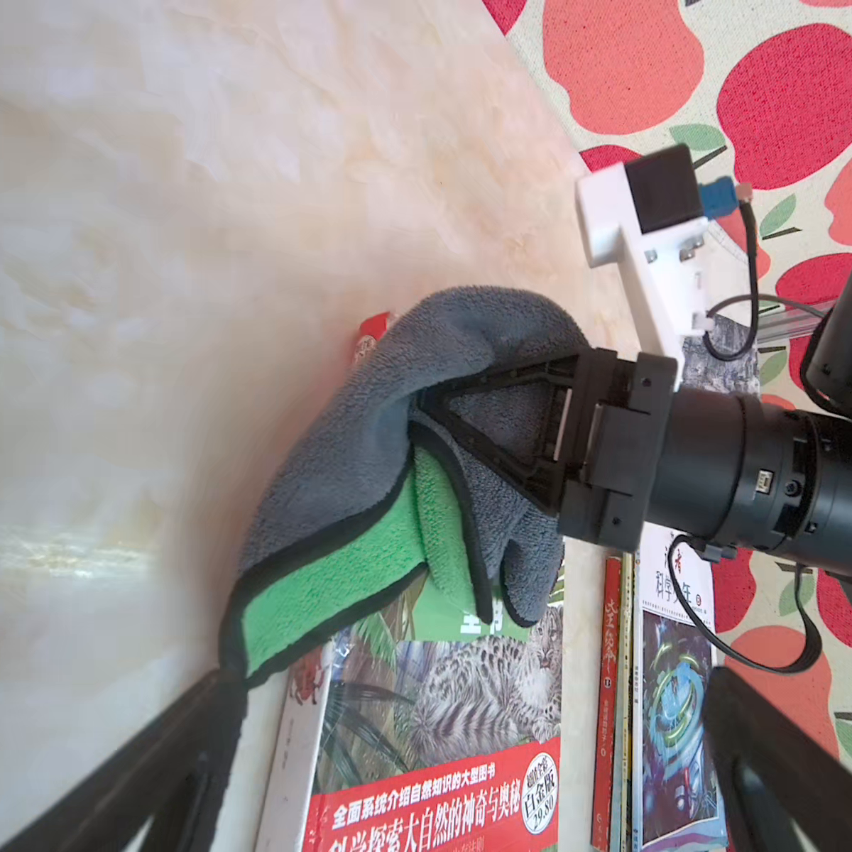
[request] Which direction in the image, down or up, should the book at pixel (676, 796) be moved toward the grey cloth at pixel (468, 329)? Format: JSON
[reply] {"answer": "up"}
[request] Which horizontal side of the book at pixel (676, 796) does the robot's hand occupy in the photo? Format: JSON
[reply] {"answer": "left"}
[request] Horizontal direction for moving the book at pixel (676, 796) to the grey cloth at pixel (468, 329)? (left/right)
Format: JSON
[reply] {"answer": "left"}
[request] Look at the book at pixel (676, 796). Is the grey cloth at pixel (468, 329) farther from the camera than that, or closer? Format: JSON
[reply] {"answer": "closer"}
